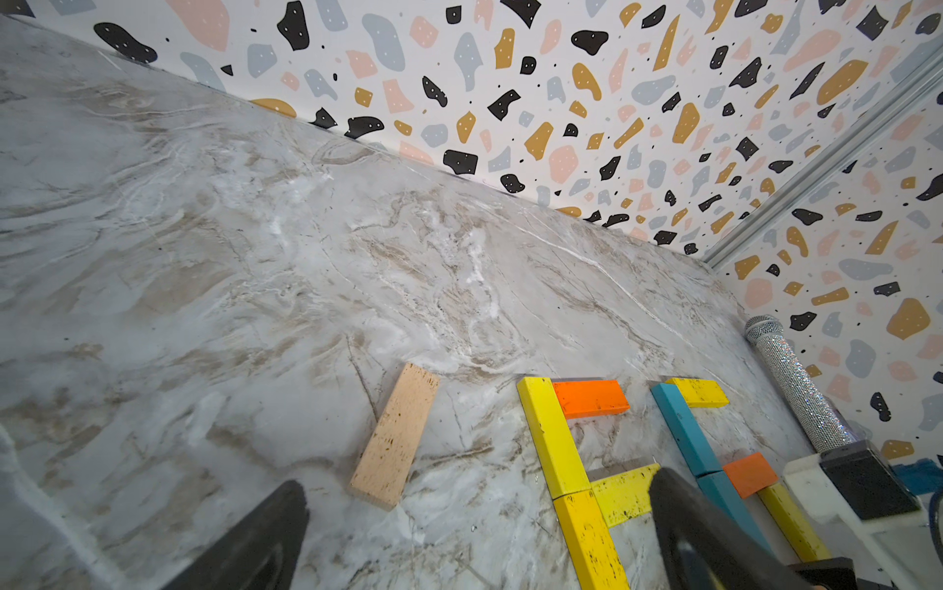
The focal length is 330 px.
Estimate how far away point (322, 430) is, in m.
0.210
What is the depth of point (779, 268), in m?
0.678
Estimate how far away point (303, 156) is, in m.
0.364
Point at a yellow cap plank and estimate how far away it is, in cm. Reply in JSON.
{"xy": [698, 392], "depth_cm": 39.3}
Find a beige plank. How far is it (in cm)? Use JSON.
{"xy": [396, 441], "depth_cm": 21.1}
